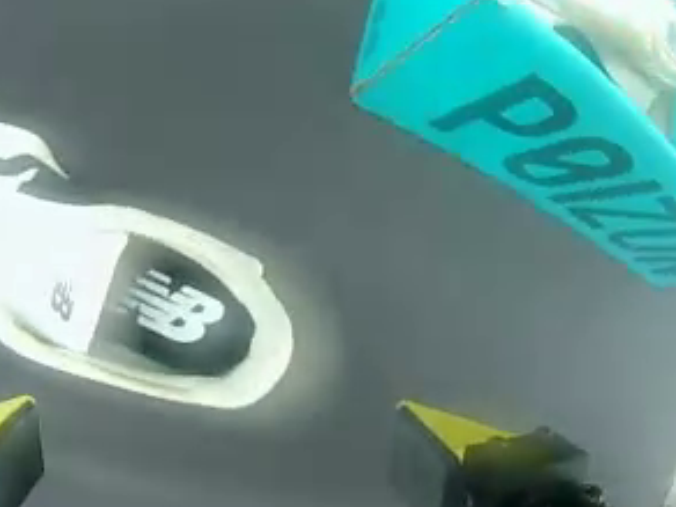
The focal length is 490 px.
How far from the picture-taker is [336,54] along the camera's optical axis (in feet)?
1.039

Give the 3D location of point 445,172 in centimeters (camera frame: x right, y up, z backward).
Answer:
(8.0, 5.7, -34.9)

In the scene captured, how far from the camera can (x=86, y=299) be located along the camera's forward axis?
0.174 meters

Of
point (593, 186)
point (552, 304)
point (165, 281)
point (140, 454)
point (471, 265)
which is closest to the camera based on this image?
point (165, 281)

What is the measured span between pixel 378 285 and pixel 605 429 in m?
0.327

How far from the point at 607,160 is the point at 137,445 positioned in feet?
1.110

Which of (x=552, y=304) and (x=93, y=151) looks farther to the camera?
(x=552, y=304)

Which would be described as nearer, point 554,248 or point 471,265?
point 471,265

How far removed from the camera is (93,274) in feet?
0.575

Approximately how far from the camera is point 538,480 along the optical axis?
7.5 cm

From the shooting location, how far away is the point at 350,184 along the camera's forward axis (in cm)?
32.0

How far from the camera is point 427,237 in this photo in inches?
13.50

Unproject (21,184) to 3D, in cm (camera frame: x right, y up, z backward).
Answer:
(-13.6, 3.0, -17.9)

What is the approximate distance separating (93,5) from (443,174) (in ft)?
0.875

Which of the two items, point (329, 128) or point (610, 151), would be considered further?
point (329, 128)

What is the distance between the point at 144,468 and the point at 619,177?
355 mm

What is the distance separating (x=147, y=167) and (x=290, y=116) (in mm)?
97

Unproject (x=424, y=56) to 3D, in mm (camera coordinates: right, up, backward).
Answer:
(49, 100, -239)

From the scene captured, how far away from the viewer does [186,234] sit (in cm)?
20.3

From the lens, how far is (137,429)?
0.885ft

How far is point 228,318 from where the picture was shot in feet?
0.824

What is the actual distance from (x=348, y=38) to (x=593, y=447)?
451 mm

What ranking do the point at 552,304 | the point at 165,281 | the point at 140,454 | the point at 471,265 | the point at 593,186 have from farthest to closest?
the point at 552,304
the point at 471,265
the point at 593,186
the point at 140,454
the point at 165,281
